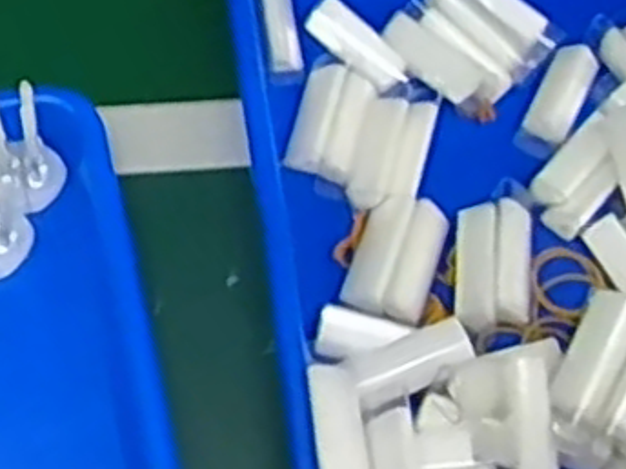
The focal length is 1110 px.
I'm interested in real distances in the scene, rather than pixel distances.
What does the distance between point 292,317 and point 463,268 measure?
0.086m

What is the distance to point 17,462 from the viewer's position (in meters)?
0.448

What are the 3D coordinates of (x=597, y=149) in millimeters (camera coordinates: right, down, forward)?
(133, -40, 534)

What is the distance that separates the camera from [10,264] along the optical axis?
0.480 meters

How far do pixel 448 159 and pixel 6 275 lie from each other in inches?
8.34

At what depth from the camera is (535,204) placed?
532 mm

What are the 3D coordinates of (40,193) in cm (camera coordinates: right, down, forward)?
(-12.5, -1.9, 49.9)

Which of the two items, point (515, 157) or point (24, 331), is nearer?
point (24, 331)

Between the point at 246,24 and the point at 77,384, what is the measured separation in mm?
199

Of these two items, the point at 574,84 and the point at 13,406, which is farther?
the point at 574,84

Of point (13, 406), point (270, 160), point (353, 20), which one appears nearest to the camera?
point (13, 406)

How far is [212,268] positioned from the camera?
0.507 m

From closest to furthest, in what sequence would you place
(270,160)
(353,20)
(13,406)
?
(13,406), (270,160), (353,20)

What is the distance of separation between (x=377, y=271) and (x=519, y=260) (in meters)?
0.066

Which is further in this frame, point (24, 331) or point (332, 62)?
point (332, 62)

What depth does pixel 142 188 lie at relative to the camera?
524mm

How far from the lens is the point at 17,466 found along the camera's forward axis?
44.7 centimetres

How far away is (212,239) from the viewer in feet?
1.680

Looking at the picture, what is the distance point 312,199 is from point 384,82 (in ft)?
0.281

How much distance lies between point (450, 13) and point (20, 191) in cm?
23.0

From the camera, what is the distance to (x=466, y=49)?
1.810ft

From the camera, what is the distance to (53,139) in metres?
0.507

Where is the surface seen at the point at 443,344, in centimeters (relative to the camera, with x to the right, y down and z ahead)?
(5.3, 4.5, 46.3)
